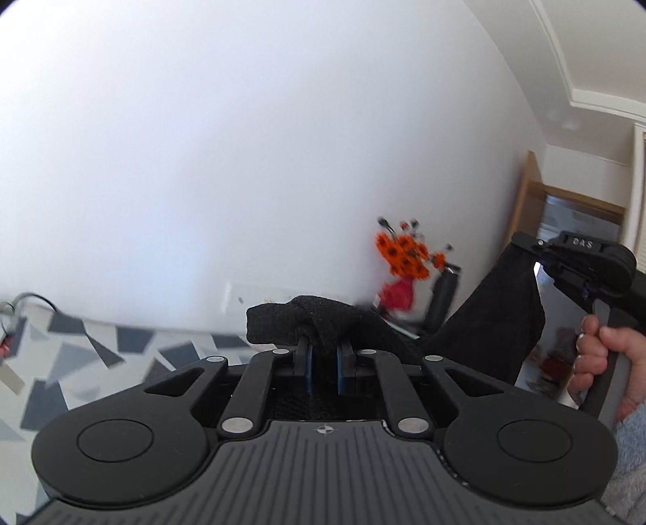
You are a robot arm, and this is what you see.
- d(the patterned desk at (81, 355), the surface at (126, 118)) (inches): 20.8
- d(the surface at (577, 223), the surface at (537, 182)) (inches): 30.6
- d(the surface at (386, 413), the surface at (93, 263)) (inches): 29.7
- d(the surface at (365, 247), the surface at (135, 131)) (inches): 31.2
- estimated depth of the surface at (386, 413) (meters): 0.066
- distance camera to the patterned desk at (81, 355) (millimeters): 462
